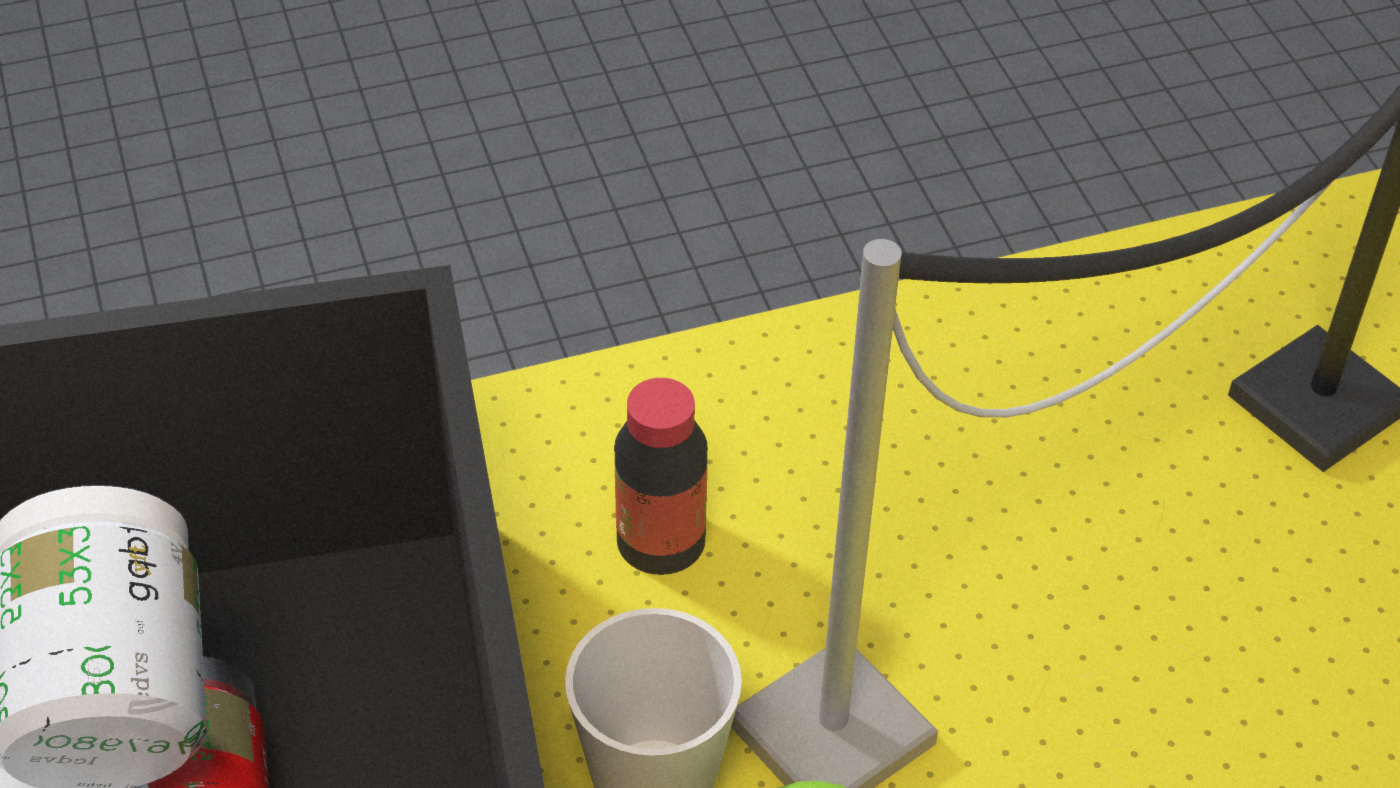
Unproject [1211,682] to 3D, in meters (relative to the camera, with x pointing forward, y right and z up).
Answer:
(0.999, 0.231, -0.130)

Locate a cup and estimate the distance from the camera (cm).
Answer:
[653,699], 95.3 cm

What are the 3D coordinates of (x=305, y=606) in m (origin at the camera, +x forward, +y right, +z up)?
(1.017, -0.181, -0.098)

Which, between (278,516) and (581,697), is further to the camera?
(278,516)

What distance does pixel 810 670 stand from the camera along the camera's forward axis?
3.225 feet

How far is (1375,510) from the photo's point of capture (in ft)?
3.498

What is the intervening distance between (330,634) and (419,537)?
0.214ft

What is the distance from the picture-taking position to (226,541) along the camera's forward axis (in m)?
1.016

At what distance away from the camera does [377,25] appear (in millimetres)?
2557

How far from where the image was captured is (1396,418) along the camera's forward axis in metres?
1.099

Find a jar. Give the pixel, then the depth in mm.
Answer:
(98, 640), 789 mm

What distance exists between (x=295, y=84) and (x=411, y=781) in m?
1.648

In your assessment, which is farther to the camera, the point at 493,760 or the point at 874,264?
the point at 493,760

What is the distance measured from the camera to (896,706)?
0.971 meters

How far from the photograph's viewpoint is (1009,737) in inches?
38.54

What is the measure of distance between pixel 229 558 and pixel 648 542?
0.195 meters

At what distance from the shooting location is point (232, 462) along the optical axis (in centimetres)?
97.7

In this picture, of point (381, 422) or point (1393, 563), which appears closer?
point (381, 422)
